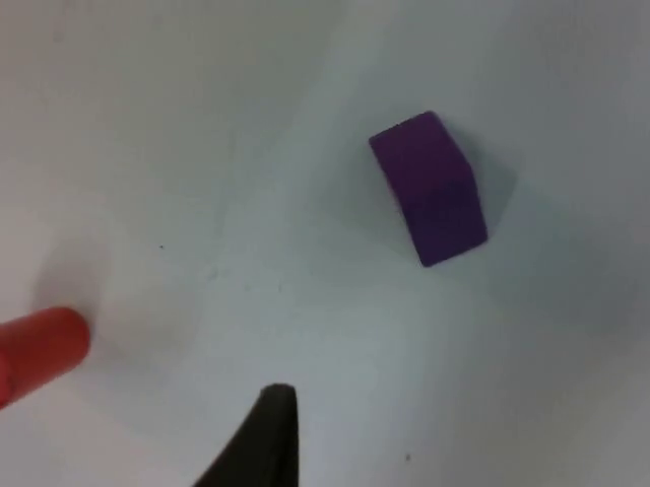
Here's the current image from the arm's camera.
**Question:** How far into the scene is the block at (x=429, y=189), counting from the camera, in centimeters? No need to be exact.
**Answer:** 22

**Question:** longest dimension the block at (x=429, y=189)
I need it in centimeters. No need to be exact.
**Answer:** 6

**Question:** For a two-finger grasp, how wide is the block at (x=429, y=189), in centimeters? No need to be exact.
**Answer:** 3

